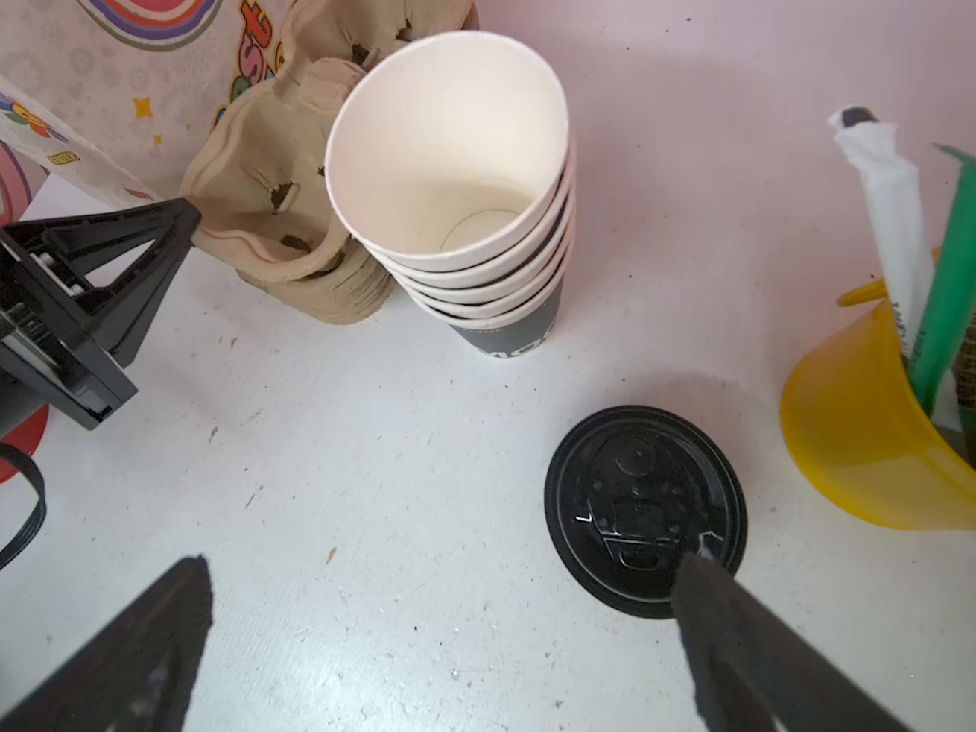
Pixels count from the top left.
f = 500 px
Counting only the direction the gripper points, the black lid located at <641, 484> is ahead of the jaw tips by 13.1 cm.
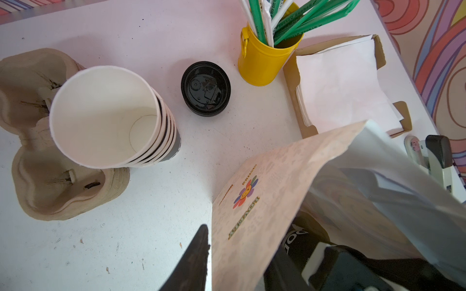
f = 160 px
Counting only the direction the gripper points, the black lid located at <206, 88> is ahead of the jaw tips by 26.7 cm.
